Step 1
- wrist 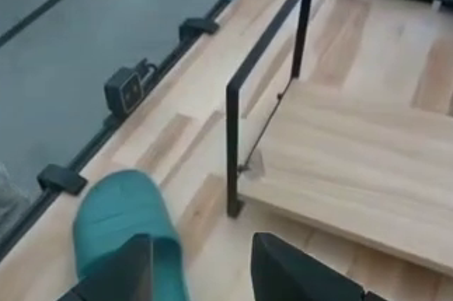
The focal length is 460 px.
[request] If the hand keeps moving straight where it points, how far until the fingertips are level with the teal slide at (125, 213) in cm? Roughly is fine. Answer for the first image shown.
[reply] 31 cm
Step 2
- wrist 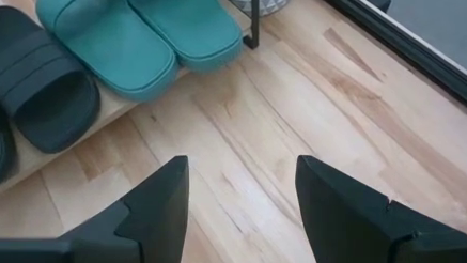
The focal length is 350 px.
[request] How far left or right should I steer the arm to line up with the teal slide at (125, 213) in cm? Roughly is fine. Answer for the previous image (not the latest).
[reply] Left by 4 cm
